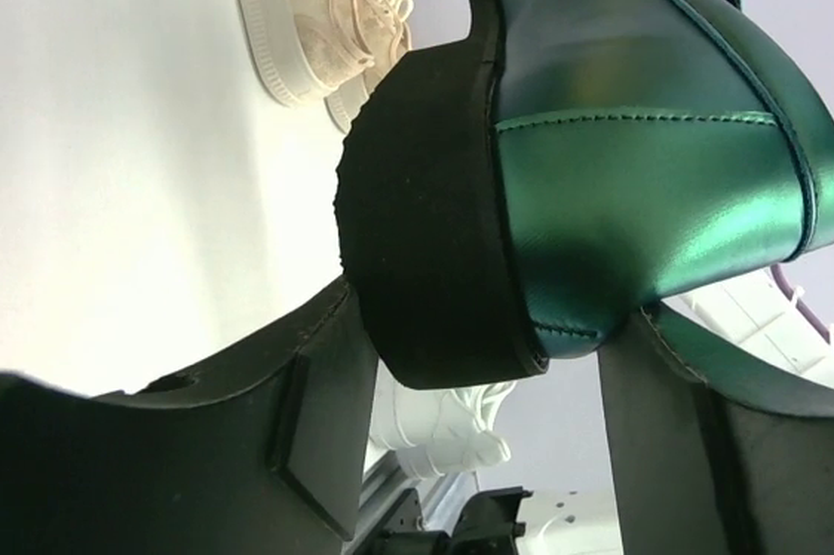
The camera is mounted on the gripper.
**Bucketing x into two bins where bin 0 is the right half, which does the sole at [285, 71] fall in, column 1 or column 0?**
Column 1

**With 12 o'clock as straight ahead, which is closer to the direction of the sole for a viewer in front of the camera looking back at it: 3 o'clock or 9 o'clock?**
3 o'clock

